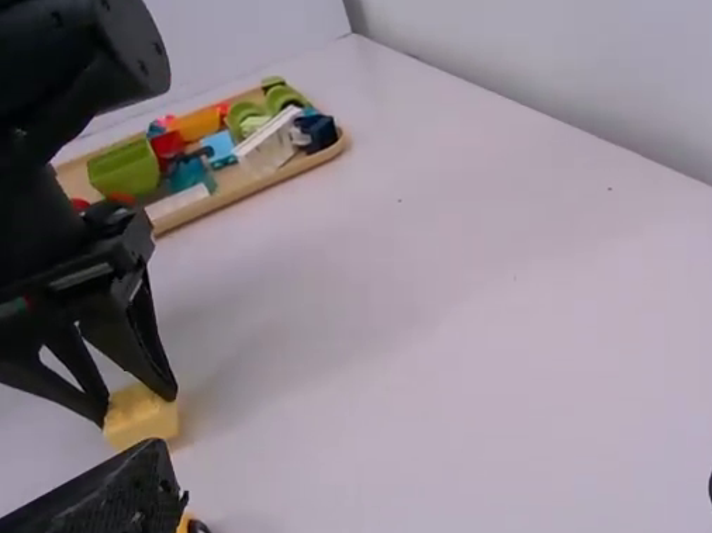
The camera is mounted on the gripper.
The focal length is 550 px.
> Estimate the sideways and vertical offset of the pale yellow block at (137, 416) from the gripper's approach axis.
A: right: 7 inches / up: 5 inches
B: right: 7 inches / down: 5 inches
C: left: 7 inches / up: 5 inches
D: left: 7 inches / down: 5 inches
D
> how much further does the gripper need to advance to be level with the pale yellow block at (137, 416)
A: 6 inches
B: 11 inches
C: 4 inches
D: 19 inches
A
